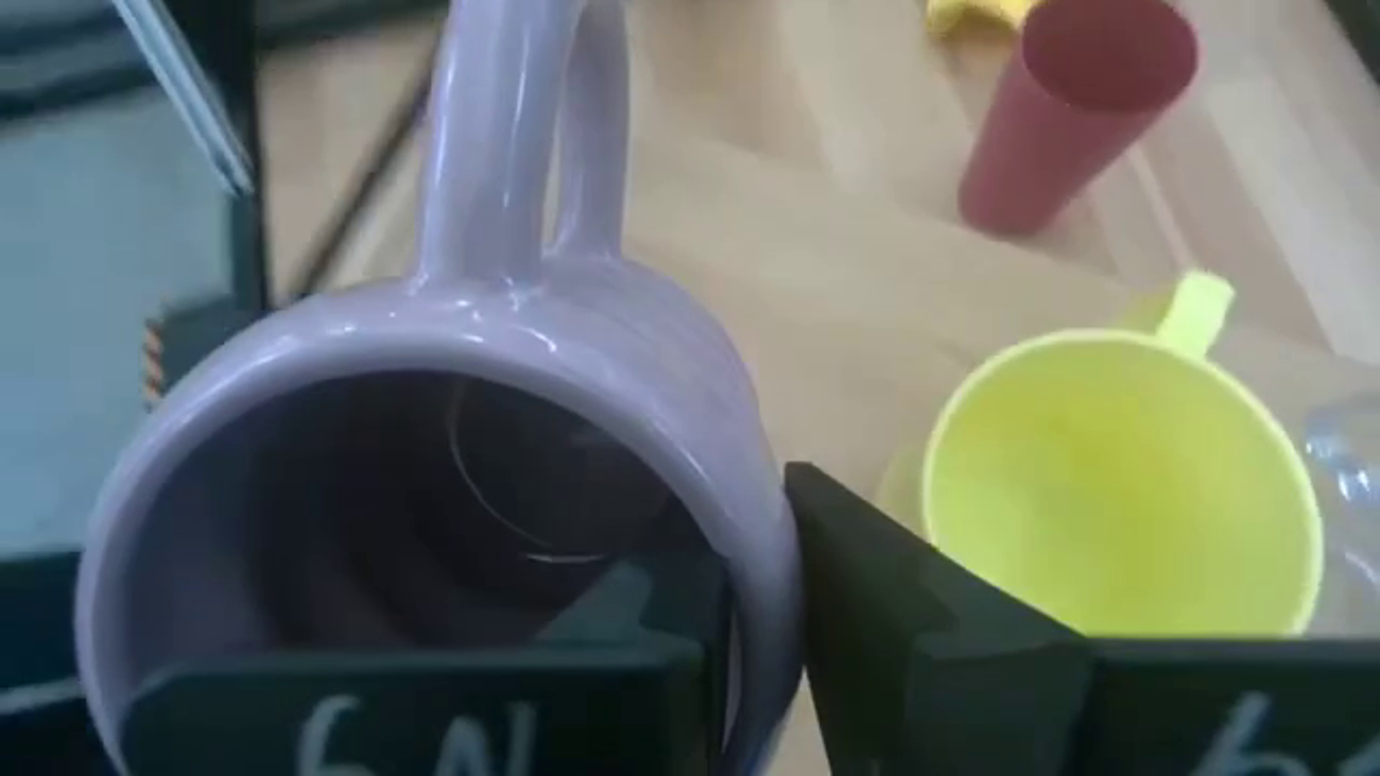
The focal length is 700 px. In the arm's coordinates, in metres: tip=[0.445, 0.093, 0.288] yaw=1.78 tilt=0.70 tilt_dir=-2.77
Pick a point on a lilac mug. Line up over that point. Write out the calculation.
Lilac mug: pixel (432, 475)
Spot straight below the gripper: (756, 505)
Offset right in the picture ≈ -0.059 m
Offset up in the picture ≈ 0.007 m
Picture right, in the arm's axes = (cos(yaw), sin(yaw)) = (cos(1.78), sin(1.78)) = (-0.208, 0.978)
Picture up, in the arm's axes = (-sin(yaw), cos(yaw)) = (-0.978, -0.208)
Move = offset right × picture right + offset up × picture up = -0.059 × (-0.208, 0.978) + 0.007 × (-0.978, -0.208) = (0.005, -0.059) m
Goal = tip + move = (0.445, 0.093) + (0.005, -0.059) = (0.450, 0.034) m
Length of the move = √(0.005² + (-0.059)²) = 0.059 m
Already lined up (within 0.02 m)? 0.059 ≥ 0.02, so no
